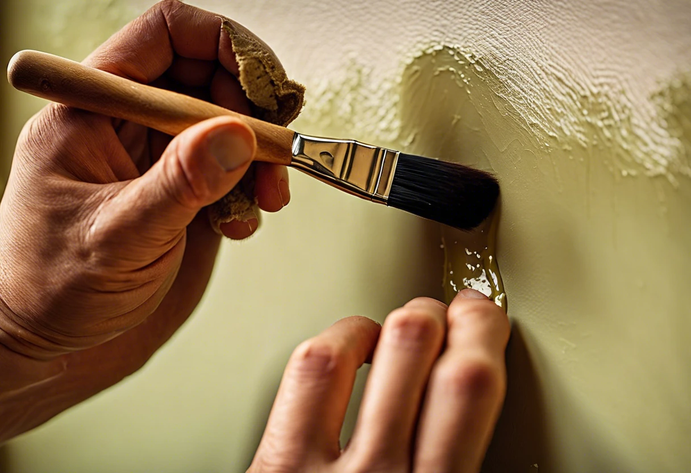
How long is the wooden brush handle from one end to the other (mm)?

~115 mm

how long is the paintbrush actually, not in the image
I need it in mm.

~209 mm

